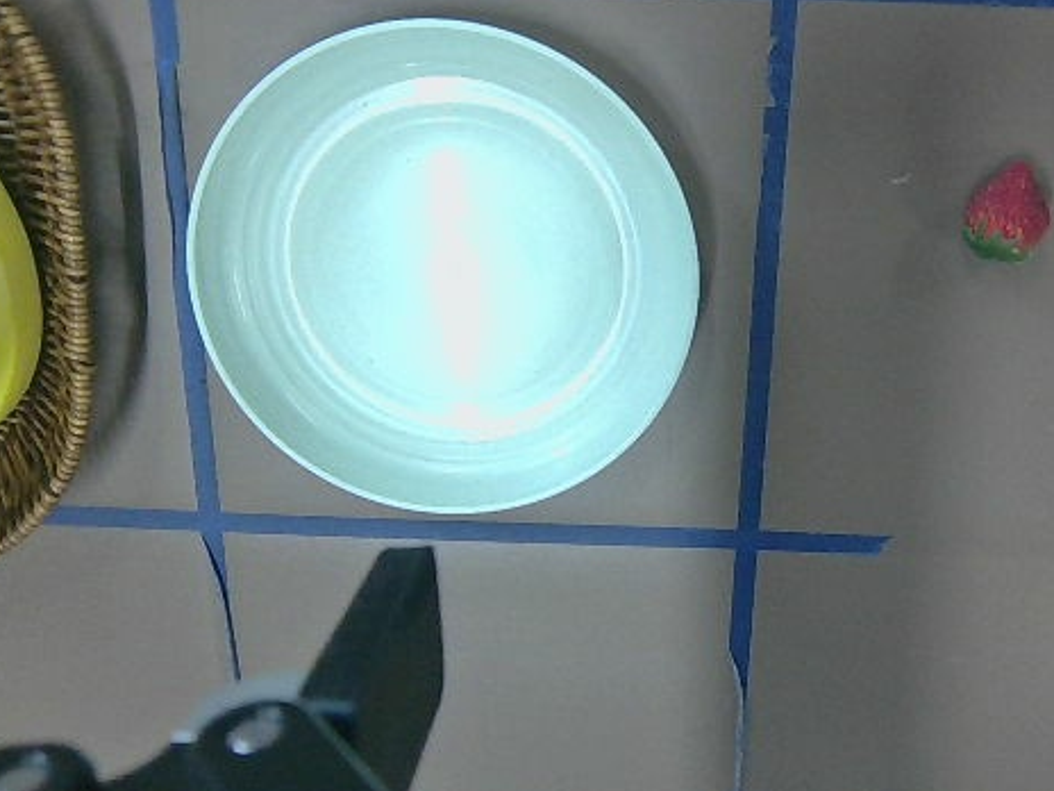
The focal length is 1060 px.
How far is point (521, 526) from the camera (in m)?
0.47
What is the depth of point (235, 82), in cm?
41.1
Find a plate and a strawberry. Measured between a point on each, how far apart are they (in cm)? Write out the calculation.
Plate: pixel (441, 242), depth ≈ 42.3 cm
Strawberry: pixel (1007, 219), depth ≈ 40.1 cm
Gap in the image plane ≈ 21.8 cm
Depth gap = 42.3 − 40.1 = 2.2 cm
Straight-line distance = √(gap in the image plane² + depth gap²) = √(21.8² + 2.2²) = 21.9 cm
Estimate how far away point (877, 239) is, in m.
0.43
